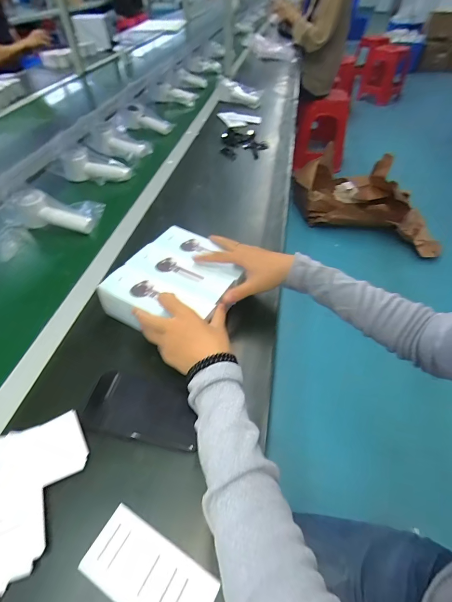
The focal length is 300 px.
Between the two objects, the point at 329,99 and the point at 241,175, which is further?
the point at 329,99

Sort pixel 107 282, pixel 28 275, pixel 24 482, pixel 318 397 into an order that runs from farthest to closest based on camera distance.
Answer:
pixel 28 275, pixel 318 397, pixel 107 282, pixel 24 482

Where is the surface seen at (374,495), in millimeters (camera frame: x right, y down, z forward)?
(246, 322, 506)

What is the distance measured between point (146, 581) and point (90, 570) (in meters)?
0.052

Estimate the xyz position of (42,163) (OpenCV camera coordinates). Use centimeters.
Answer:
(-45.2, -34.1, 75.3)

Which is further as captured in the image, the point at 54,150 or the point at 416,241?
the point at 416,241

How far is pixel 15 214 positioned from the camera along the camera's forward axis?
0.614 m

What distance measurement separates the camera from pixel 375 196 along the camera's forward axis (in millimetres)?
2065

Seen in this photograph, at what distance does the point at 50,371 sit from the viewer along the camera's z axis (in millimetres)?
421

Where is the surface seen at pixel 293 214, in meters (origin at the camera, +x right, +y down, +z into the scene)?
(0.381, -0.490, 1.729)

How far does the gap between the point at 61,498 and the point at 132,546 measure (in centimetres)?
8.7

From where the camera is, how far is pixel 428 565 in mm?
390

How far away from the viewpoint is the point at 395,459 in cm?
51.6

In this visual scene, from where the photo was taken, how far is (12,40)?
1.921m

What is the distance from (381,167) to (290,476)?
6.228ft

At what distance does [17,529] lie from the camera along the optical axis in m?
0.288

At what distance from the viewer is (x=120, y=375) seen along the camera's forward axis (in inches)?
15.76

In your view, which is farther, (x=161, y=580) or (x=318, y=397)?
(x=318, y=397)

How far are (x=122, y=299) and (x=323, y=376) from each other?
0.373 meters

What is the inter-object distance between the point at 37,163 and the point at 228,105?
0.740 m

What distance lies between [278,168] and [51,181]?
1.923 feet

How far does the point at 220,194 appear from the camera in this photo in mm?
689

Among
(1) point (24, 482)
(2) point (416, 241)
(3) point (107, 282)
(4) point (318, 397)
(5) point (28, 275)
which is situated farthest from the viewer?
(2) point (416, 241)
